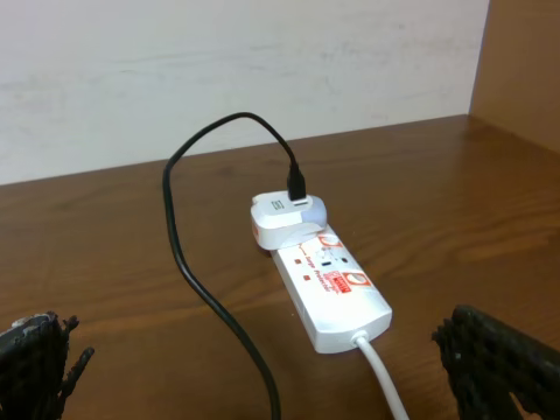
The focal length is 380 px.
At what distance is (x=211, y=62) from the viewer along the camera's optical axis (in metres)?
0.556

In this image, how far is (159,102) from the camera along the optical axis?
22.08 inches

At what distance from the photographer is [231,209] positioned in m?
0.464

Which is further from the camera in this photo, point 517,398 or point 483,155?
point 483,155

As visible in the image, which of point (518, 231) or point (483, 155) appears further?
point (483, 155)

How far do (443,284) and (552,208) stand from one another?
0.206 metres

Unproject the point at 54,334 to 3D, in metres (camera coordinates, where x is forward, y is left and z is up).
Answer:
(0.086, 0.054, -0.030)

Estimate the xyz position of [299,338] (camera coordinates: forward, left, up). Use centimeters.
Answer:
(30.0, -1.4, -10.1)

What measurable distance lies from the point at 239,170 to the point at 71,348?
328 mm

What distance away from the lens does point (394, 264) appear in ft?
1.237

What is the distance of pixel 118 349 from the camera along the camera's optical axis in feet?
0.960

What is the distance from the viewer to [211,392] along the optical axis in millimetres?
262

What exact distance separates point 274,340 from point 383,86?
51.1cm

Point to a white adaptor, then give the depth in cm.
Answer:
[285,216], 35.0 cm

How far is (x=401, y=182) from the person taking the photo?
51.7cm

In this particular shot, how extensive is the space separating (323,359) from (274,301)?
69 mm

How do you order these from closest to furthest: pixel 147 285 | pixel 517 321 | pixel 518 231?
pixel 517 321, pixel 147 285, pixel 518 231

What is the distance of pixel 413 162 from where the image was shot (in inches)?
22.19
